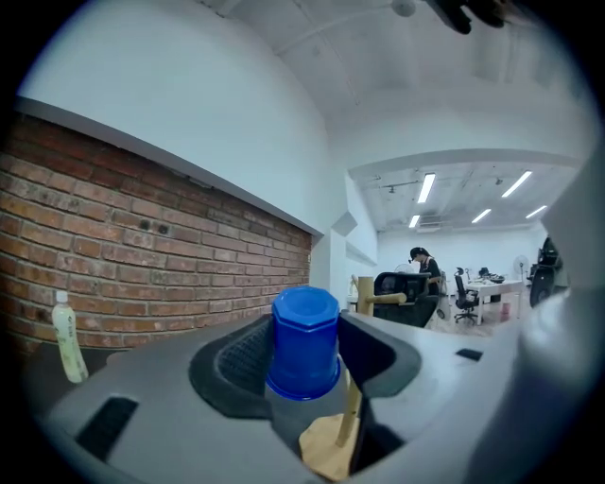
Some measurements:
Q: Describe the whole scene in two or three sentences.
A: A blue cup sits upside down between the dark jaws of a gripper, with a wooden stand just behind it. A brick wall with a bottle near it is on the left, and the upper walls and ceiling are white. In the background on the right is a bright office area with a person, desks and chairs.
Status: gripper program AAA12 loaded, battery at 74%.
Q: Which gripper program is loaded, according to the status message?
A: The loaded gripper program is AAA12.
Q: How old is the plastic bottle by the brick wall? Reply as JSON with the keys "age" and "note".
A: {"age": null, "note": "The bottle's age can't be told from a photo."}
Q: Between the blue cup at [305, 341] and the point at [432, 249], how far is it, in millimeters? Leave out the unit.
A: 6453
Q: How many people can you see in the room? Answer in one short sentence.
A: I can see one person.
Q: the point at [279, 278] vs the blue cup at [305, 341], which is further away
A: point at [279, 278]
